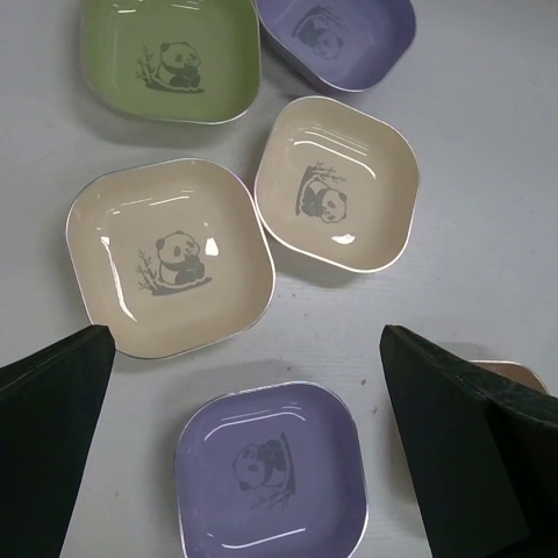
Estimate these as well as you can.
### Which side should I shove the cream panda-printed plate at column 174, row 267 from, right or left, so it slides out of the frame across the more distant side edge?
left

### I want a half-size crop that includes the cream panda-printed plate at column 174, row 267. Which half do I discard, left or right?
right

